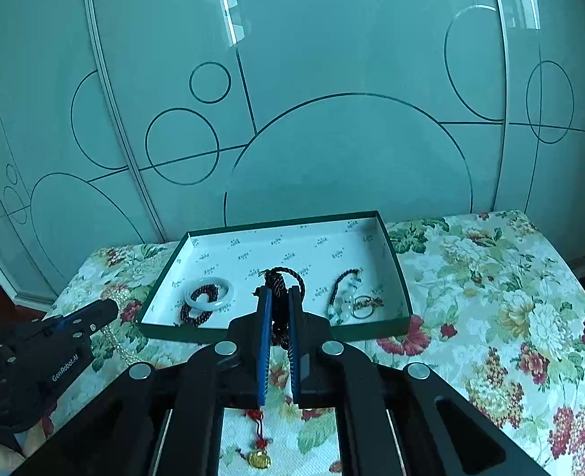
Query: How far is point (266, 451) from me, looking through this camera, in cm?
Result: Along the camera's viewing axis, point (266, 451) is 19.2 cm out.
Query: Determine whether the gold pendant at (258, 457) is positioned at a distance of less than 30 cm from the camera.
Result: yes
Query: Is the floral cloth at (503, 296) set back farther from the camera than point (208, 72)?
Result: no
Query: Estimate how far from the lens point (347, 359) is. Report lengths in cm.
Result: From where the picture was taken, point (347, 359) is about 7.4 cm away.
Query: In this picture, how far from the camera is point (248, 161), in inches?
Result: Along the camera's viewing axis, point (248, 161) is 17.8 in out.
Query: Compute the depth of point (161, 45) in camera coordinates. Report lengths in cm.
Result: The estimated depth of point (161, 45) from the camera is 33.2 cm.
